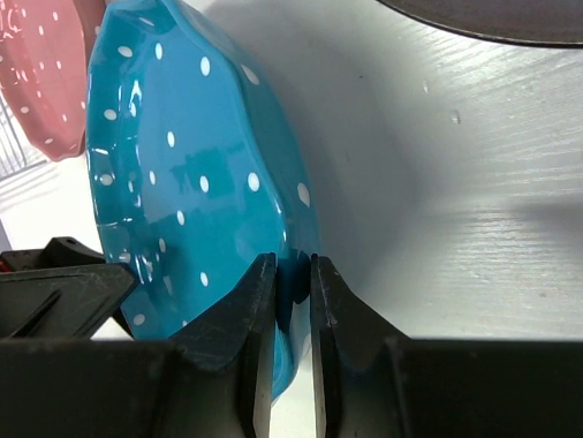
I want to know how far the spot at [402, 326] is from the camera. Answer in a sentence.
It's 0.206 meters away.
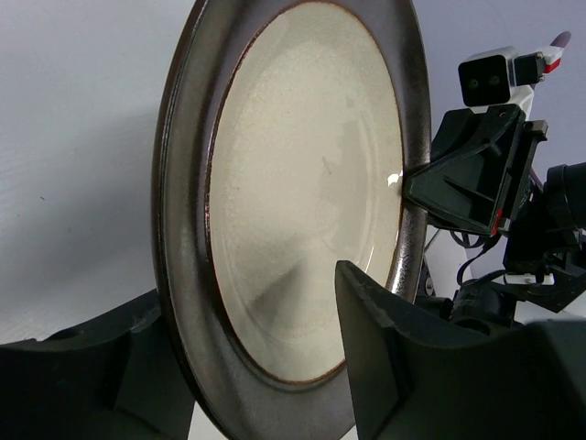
I want to know how far the spot at [163, 274] is from the camera. Answer in a sentence.
It's 0.083 meters away.
